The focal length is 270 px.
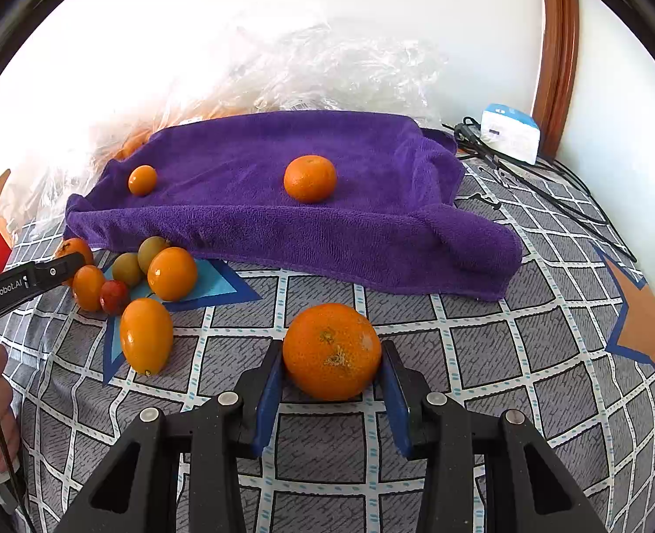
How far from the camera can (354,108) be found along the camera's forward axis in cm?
30.7

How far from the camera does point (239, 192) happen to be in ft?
0.716

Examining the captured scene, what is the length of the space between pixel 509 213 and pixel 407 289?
136 mm

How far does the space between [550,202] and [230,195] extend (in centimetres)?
33.3

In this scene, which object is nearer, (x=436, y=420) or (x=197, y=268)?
(x=436, y=420)

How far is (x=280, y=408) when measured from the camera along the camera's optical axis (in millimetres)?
106

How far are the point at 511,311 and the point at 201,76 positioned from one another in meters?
0.492

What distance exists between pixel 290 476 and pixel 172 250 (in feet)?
0.445

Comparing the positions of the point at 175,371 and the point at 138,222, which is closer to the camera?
the point at 175,371

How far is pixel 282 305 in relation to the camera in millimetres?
144

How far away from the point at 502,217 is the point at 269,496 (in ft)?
0.766

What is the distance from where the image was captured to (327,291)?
0.149 metres

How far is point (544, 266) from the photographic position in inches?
5.40

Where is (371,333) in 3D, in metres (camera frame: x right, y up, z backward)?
(0.018, -0.027, -0.104)

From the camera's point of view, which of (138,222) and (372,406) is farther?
(138,222)

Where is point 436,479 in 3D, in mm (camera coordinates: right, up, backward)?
(25, -48, -43)

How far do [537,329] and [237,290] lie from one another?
17.7cm

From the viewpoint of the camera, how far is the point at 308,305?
144 mm

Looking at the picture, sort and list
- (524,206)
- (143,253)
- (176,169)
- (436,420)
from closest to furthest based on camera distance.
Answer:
(436,420) < (143,253) < (524,206) < (176,169)

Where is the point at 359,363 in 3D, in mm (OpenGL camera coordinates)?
(12, -36, -96)

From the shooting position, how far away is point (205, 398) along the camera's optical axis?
0.353 ft

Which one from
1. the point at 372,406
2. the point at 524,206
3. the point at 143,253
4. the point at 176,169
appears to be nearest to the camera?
the point at 372,406

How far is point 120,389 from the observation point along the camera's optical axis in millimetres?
104
